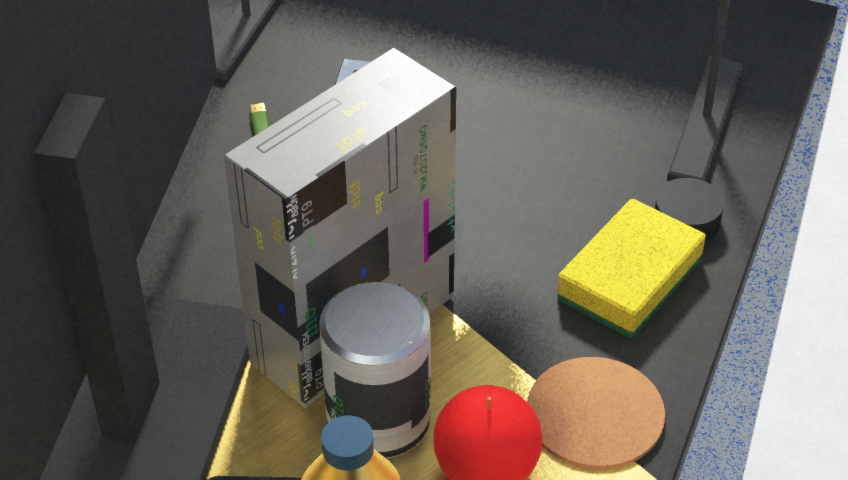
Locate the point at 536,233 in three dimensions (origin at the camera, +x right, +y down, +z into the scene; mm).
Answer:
(90, -5, 1291)

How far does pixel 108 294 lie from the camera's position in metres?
1.03

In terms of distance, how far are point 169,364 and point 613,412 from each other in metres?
0.32

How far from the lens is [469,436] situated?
1068mm

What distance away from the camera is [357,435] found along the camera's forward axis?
0.94m

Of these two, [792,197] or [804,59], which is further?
[792,197]

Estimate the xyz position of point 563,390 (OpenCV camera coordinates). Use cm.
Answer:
(10.1, 10.9, 117.0)

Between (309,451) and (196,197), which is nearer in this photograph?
(309,451)

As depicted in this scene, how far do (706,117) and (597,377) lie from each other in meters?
0.30

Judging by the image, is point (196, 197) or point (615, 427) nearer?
point (615, 427)

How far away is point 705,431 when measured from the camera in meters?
1.98

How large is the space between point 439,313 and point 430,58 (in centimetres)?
30.8

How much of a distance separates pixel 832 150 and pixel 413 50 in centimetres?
130.2

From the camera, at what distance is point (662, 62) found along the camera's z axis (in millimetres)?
1440

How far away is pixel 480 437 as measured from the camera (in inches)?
41.99

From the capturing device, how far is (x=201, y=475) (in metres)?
1.11

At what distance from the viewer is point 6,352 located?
94.6 centimetres
